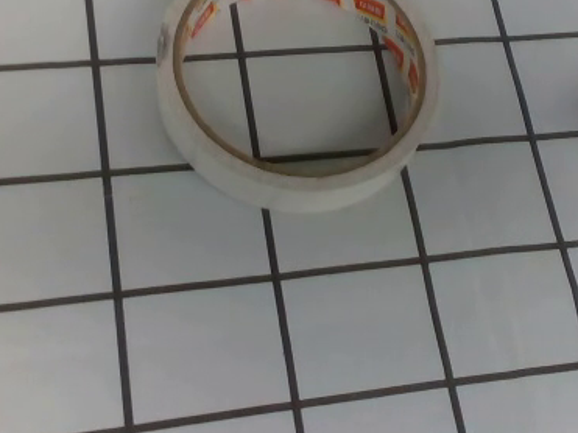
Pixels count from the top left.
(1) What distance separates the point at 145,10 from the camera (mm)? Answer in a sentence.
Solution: The point at 145,10 is at a depth of 348mm.
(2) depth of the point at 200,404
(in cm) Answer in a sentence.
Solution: From where the picture was taken, the point at 200,404 is about 29.3cm away.
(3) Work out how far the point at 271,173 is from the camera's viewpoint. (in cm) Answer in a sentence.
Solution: The point at 271,173 has a depth from the camera of 30.8cm.
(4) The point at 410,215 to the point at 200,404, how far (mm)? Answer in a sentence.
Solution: In the real scene, the point at 410,215 and the point at 200,404 are separated by 97mm, point to point.
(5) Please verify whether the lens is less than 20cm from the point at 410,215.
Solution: No.
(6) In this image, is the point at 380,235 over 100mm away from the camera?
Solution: Yes.
